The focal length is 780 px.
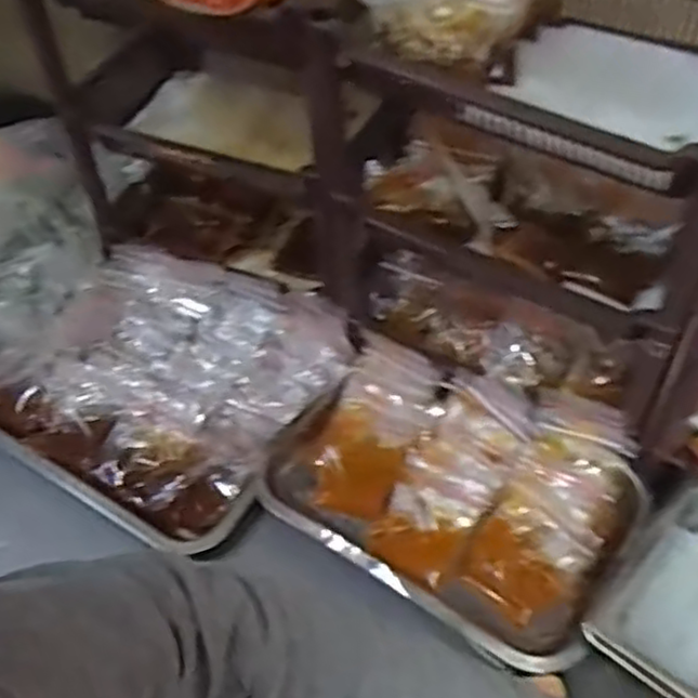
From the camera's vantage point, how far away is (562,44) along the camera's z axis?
56.2 cm

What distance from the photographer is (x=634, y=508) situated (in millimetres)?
609

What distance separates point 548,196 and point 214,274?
1.081 ft

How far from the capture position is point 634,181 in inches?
18.23

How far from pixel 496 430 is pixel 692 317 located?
0.688 feet

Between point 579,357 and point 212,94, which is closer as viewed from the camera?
point 579,357

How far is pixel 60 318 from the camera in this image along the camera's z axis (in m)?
0.727

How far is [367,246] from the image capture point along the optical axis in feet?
2.503

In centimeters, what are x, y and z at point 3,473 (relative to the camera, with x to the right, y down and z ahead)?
(-29.6, 10.7, 66.8)

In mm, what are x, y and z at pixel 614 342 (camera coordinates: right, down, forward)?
(238, -6, 695)

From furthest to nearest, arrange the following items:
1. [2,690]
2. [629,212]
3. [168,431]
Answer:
[168,431] → [629,212] → [2,690]

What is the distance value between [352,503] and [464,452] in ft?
0.344

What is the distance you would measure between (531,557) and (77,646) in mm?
377

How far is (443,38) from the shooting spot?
537 mm

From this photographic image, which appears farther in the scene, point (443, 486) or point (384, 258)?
point (384, 258)

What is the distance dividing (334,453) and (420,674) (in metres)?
0.292

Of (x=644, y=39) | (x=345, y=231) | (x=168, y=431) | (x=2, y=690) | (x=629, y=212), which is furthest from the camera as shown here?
(x=345, y=231)

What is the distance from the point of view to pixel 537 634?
1.906 ft

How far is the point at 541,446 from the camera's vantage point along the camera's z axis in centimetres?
66.8

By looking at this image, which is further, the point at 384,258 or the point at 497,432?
the point at 384,258

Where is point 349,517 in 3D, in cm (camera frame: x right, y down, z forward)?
(0.0, 14.3, 65.4)

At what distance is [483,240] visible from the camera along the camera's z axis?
62.6cm
